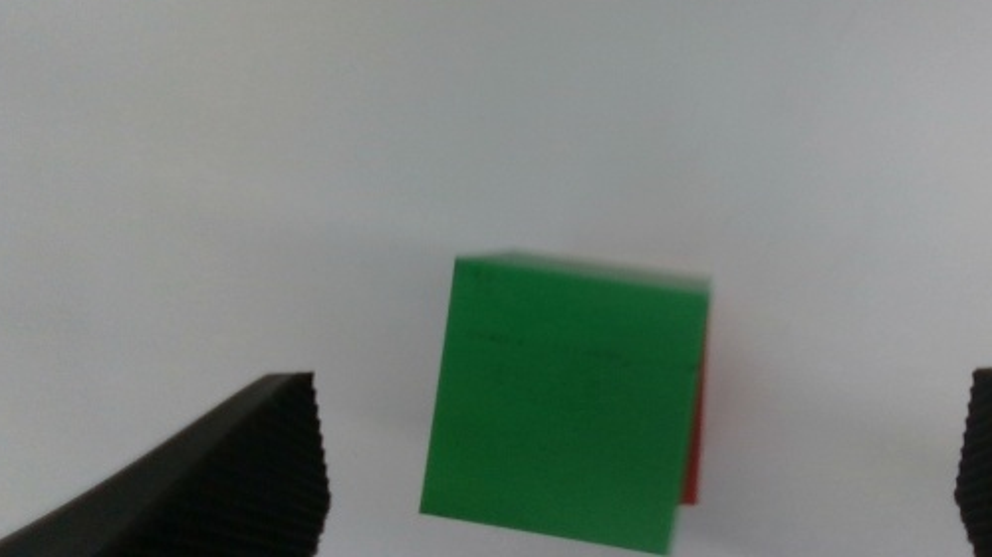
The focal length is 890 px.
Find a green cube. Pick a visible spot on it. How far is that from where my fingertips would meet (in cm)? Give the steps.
Where the fingertips would meet: pixel (653, 446), depth ≈ 11.9 cm
Green cube: pixel (574, 339), depth ≈ 16.2 cm
Ahead = object depth - fingertip depth = 16.2 - 11.9 = 4.3 cm
Right of the fingertips ≈ -1.2 cm
Down from the fingertips ≈ -0.8 cm
Distance = √(ahead² + right² + down²) = √(4.3² + (-1.2)² + (-0.8)²) = 4.5 cm
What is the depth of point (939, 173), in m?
0.252
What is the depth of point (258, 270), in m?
0.266
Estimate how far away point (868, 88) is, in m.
0.254
